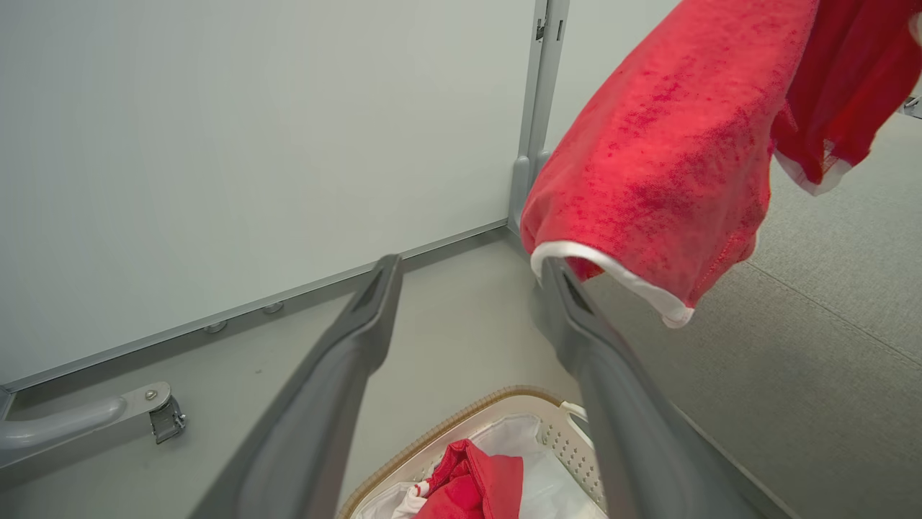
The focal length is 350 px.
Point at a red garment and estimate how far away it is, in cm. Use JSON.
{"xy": [475, 481], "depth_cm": 35.0}
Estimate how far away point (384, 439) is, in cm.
52.0
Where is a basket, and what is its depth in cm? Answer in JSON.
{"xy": [520, 398], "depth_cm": 43.1}
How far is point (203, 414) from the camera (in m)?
0.536
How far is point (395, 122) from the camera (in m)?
0.588
